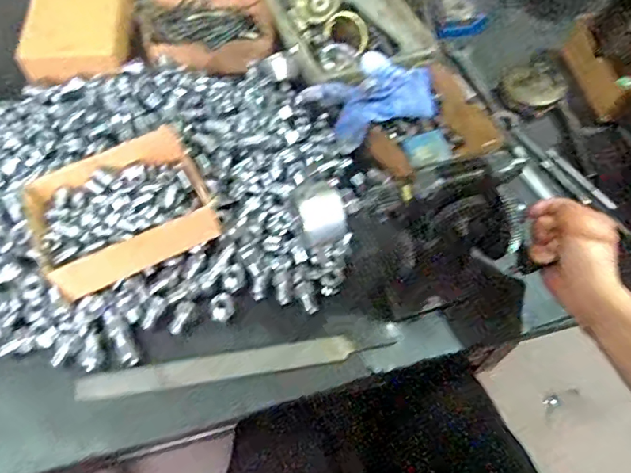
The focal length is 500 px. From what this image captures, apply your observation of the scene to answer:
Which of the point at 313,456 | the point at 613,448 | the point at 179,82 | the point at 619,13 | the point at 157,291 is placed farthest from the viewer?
the point at 613,448

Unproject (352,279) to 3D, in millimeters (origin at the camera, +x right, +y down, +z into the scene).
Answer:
(38, 45, 527)

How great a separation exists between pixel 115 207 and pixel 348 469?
15.26 inches

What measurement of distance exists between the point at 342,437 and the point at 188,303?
10.00 inches

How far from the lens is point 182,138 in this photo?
595mm

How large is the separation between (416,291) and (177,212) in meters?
0.257

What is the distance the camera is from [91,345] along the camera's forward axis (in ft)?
1.515

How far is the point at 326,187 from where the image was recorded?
0.359 meters

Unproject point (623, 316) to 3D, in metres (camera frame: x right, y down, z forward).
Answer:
(0.264, 0.069, 0.436)

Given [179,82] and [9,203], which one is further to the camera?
[179,82]

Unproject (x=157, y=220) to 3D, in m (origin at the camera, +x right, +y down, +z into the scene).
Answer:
(-0.146, -0.014, 0.459)

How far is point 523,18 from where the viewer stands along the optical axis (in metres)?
0.858

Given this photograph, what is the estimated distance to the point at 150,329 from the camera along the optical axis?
0.481m

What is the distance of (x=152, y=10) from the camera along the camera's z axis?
71.2 centimetres

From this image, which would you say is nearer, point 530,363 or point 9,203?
point 9,203

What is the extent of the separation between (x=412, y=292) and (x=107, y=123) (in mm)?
405

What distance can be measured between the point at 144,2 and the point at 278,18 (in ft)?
0.620

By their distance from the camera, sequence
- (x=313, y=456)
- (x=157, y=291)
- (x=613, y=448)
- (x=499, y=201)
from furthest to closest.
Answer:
(x=613, y=448) > (x=313, y=456) > (x=157, y=291) > (x=499, y=201)

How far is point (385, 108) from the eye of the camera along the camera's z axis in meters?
0.620

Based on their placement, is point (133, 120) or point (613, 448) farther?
point (613, 448)

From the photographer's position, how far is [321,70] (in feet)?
2.121

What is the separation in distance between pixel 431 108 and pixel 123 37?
41.4 centimetres

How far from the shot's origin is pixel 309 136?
0.638 meters
